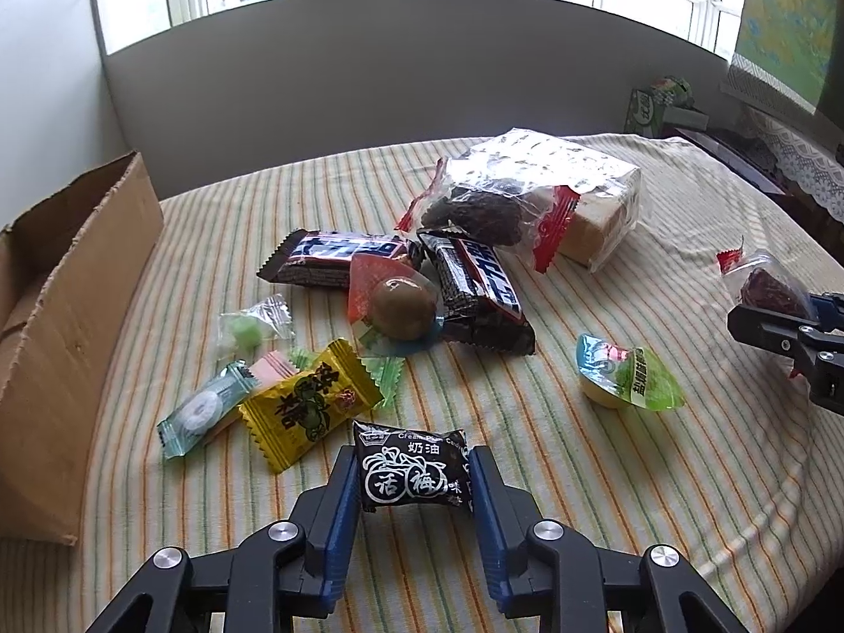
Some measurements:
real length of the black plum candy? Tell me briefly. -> Approximately 3.1 centimeters.
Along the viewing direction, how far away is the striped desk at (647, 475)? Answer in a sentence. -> That's 12.2 centimeters.
